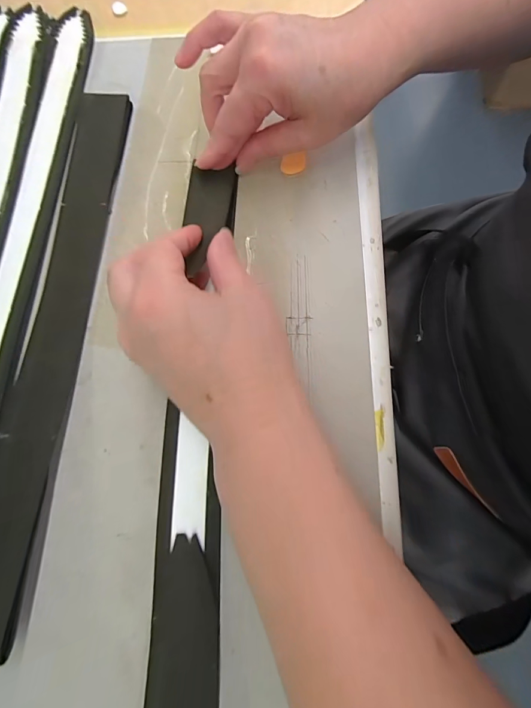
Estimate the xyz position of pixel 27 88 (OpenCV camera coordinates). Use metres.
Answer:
(-0.200, -0.228, 0.275)

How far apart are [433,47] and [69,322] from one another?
0.291 metres

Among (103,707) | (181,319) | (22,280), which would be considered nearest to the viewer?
(181,319)

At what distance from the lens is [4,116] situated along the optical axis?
0.271m

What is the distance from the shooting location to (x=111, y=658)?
0.695ft

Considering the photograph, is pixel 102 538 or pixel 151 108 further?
pixel 151 108

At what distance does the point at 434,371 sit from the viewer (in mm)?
320

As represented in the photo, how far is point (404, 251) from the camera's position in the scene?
1.250 feet

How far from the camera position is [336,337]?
0.719ft

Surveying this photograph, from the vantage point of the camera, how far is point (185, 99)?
0.872ft

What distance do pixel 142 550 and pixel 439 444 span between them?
251mm

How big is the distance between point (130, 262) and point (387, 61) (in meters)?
0.188

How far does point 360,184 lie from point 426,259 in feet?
0.535

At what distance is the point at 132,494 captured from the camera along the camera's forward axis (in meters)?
0.222

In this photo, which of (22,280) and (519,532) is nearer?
(22,280)

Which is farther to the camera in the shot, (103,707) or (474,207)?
(474,207)

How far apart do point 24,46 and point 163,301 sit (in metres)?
0.319

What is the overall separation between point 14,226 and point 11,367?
0.106 metres

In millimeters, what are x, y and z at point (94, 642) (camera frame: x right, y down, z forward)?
(-84, 141, 214)

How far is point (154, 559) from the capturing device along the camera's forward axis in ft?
0.693

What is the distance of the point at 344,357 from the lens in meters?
0.215

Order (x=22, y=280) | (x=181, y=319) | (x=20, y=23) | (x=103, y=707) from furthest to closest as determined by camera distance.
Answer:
1. (x=20, y=23)
2. (x=22, y=280)
3. (x=103, y=707)
4. (x=181, y=319)

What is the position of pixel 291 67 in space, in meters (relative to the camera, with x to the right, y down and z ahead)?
(0.015, -0.158, 0.163)
